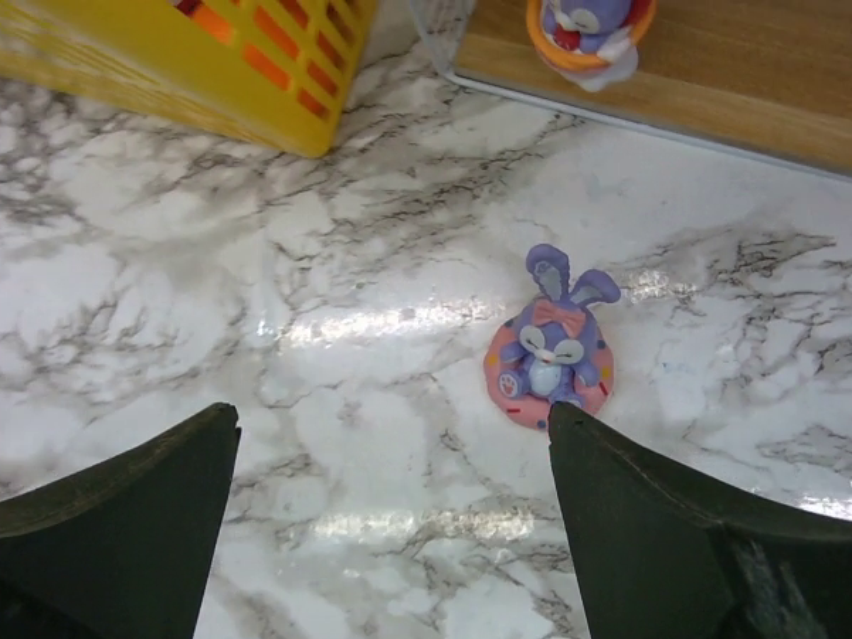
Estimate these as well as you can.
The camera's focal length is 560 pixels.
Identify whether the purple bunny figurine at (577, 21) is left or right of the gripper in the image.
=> right
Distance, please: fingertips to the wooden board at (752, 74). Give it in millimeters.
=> approx. 238 mm
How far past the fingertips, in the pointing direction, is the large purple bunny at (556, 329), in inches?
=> approx. 3.0 in
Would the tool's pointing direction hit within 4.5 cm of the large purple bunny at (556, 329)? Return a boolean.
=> false
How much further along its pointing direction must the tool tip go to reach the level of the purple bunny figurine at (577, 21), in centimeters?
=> approx. 15.6 cm
